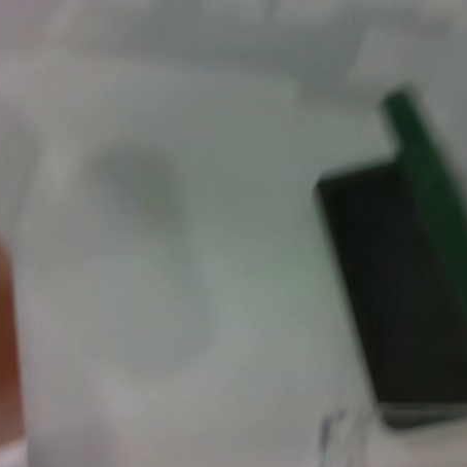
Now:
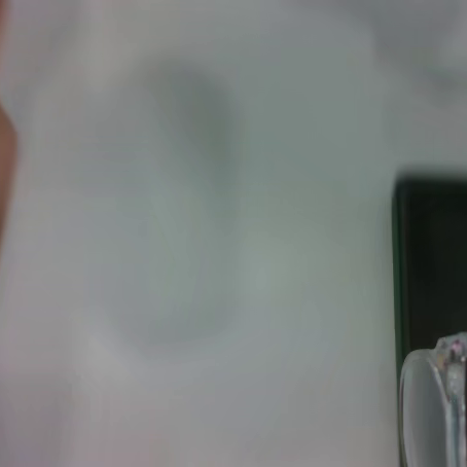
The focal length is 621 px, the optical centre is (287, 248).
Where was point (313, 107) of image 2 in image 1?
[235, 107]
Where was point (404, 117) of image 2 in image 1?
[317, 88]
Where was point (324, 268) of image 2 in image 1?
[282, 251]
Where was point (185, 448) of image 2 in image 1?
[207, 438]
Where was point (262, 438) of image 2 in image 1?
[267, 411]
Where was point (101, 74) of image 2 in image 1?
[49, 142]
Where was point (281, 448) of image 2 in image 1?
[284, 414]
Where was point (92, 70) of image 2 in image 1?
[41, 141]
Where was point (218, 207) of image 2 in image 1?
[179, 227]
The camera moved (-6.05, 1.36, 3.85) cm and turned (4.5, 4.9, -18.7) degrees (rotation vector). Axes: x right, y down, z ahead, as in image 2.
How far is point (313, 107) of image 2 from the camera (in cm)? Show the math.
Match in image 1: (235, 107)
Lens distortion: small
With the camera's turn undone = (235, 107) rotated by (-4.5, -4.9, 18.7) degrees = (223, 138)
Parallax in x = 223 - 313 = -90 px
Pixels from centre = 223 - 287 = -64 px
Depth = (focal length * move right - pixels from centre * move ahead) / parallax = (621 * (-6.05) - (-64) * 3.85) / (-90) = (-3757.05 - (-246.4)) / (-90) = -3510.65 / (-90) = 39.0 cm
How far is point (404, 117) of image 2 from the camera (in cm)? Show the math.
Match in image 1: (317, 88)
Lens distortion: small
With the camera's turn undone = (317, 88) rotated by (-4.5, -4.9, 18.7) degrees = (306, 148)
Parallax in x = 306 - 404 = -98 px
Pixels from centre = 306 - 287 = 19 px
Depth = (focal length * move right - pixels from centre * move ahead) / parallax = (621 * (-6.05) - 19 * 3.85) / (-98) = (-3757.05 - 73.15) / (-98) = -3830.2 / (-98) = 39.1 cm
